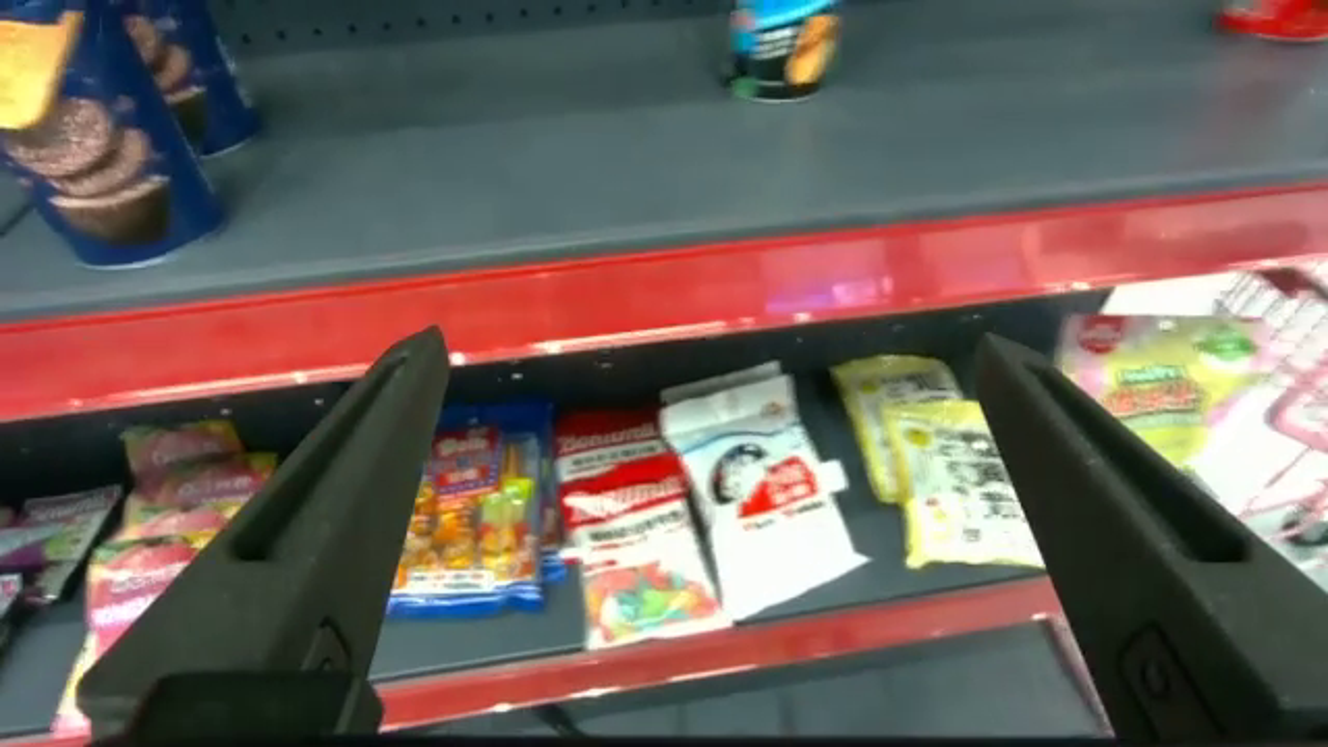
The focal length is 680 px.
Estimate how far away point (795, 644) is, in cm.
62.5
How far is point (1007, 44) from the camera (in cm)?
45.4
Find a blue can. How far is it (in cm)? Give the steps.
Pixel: (791, 65)
Opposite edges: (731, 50), (835, 50)
Size in pixels = 835 - 731 = 104 px
Actual size: about 5.9 cm
Distance from the camera = focal length * actual size / size in pixels = 680 * 5.9 / 104 = 38.6 cm
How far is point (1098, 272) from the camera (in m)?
0.326
